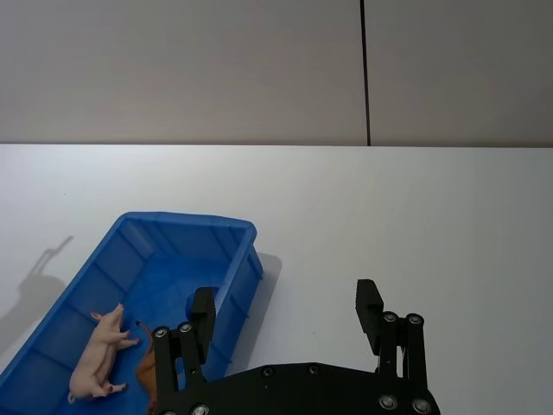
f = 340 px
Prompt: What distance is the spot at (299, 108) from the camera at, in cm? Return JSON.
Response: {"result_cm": 50.1}

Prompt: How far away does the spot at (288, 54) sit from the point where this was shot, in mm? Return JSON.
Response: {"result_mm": 447}

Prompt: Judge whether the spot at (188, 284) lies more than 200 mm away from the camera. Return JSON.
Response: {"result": true}

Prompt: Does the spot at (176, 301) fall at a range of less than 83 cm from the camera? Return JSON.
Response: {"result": true}

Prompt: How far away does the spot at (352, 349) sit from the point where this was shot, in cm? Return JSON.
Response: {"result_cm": 31.2}

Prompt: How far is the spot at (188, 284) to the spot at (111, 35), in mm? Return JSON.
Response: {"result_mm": 392}

